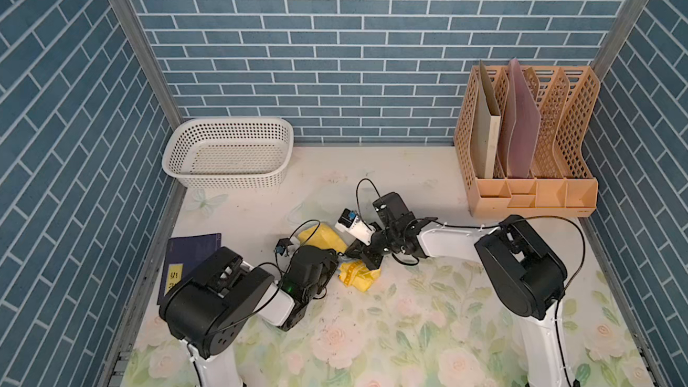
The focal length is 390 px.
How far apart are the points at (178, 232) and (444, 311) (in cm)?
71.1
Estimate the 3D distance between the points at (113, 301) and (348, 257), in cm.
55.5
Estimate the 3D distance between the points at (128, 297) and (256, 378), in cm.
40.3
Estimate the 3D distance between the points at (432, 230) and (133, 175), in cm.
75.0
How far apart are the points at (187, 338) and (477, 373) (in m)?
0.603
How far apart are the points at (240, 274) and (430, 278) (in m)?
0.526
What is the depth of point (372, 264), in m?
0.883
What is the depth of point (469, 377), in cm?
81.0
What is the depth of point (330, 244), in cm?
97.6
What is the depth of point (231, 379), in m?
0.619
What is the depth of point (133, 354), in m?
0.835
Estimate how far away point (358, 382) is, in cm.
80.0
